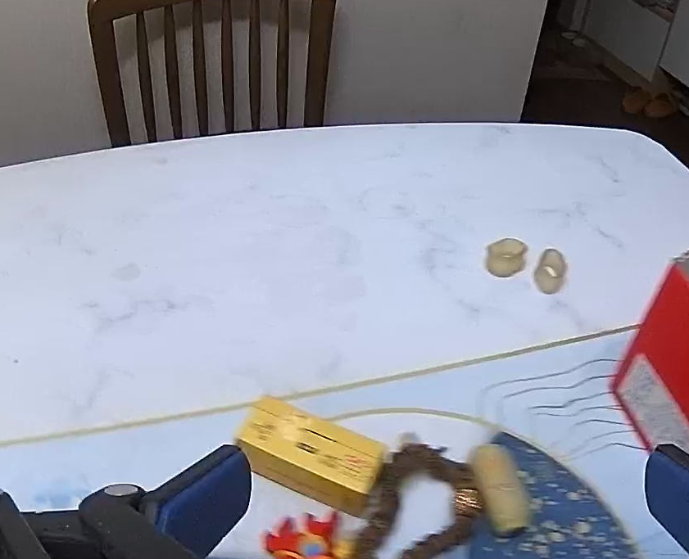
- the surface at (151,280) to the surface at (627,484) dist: 342 millimetres.
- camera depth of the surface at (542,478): 318 millimetres.
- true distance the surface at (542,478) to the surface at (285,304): 200 millimetres.
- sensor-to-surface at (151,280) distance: 425 millimetres.
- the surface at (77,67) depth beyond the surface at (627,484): 778 millimetres.
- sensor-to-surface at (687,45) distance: 2191 millimetres.
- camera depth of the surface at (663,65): 2371 millimetres.
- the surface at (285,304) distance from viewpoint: 413 millimetres.
